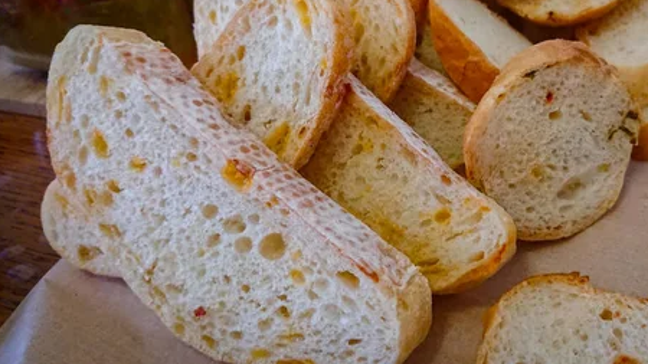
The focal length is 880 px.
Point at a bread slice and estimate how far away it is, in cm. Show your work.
Location: (411, 196)
Edge pixels: (333, 124), (494, 271)
Size in the image = √((494 - 333)² + (271 - 124)²) = 218 px
Physical size ≈ 7.5 cm
Depth = focal length × physical size / size in the image = 880 × 7.5 / 218 = 30.3 cm
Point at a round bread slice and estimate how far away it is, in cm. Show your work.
Location: (552, 140)
Edge pixels: (534, 239), (569, 42)
Size in the image = √((569 - 534)² + (239 - 42)²) = 200 px
Physical size ≈ 7.4 cm
Depth = focal length × physical size / size in the image = 880 × 7.4 / 200 = 32.6 cm
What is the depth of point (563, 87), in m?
0.325
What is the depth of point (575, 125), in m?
0.331
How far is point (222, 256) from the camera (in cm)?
27.7
